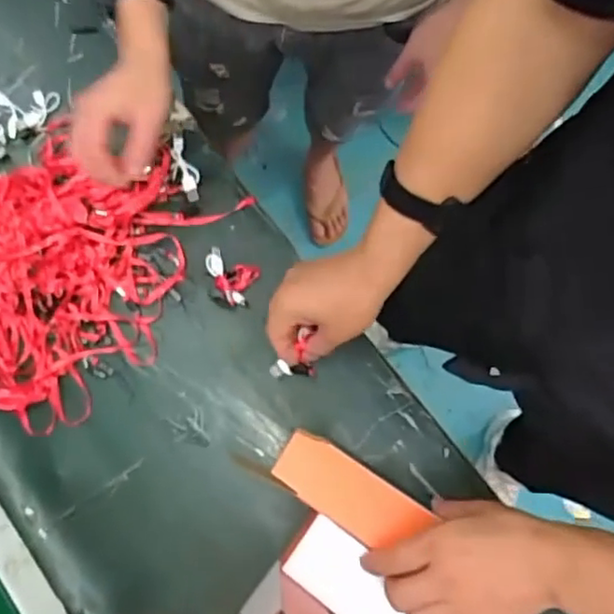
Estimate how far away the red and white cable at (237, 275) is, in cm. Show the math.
Edge pixels: (206, 254), (258, 278)
Physical size ≈ 6.2 cm
Size in the image = sqrt((258 - 206)^2 + (278 - 254)^2) = 57 px
Focal length ≈ 630 px
Depth = focal length * physical size / size in the image = 630 * 6.2 / 57 = 68.5 cm
